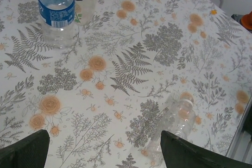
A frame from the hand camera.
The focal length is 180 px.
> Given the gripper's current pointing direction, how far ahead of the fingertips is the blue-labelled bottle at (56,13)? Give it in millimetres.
250 mm
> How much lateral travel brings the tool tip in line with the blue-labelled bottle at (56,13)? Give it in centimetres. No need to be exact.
Left by 8 cm
